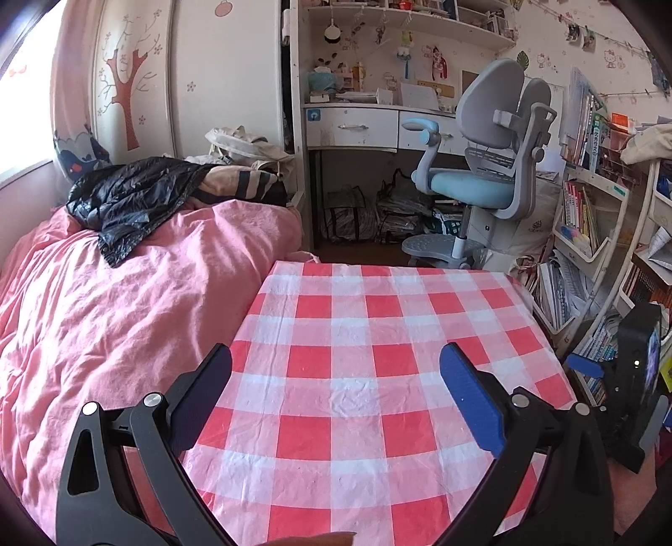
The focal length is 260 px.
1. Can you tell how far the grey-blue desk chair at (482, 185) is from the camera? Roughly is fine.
26 inches
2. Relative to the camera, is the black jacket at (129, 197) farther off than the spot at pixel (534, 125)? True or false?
true
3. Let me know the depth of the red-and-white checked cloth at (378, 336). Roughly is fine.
14 inches
